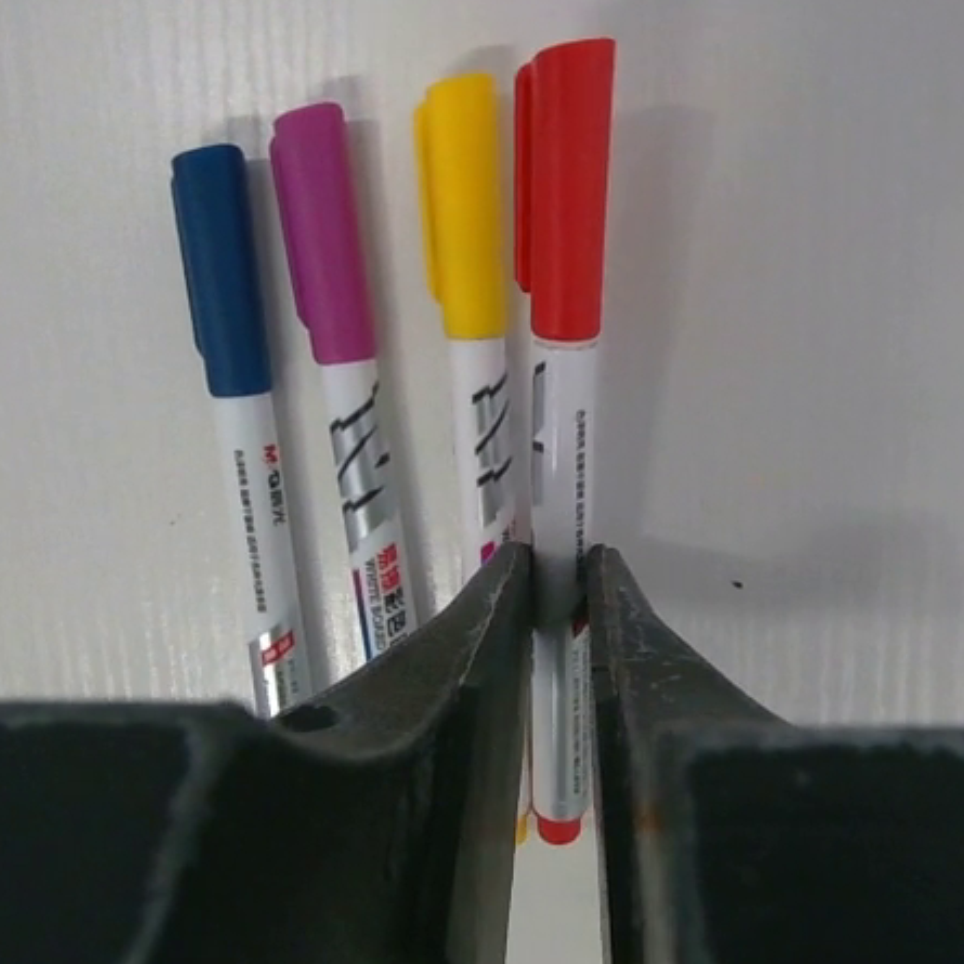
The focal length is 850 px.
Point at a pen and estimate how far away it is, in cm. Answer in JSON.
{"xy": [206, 174], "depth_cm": 14.0}
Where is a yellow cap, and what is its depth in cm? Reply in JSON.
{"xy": [458, 131], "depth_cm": 13.5}
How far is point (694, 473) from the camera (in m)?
0.15
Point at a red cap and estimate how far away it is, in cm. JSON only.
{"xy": [564, 87], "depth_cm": 10.1}
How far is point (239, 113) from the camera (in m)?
0.15
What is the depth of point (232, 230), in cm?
14.3
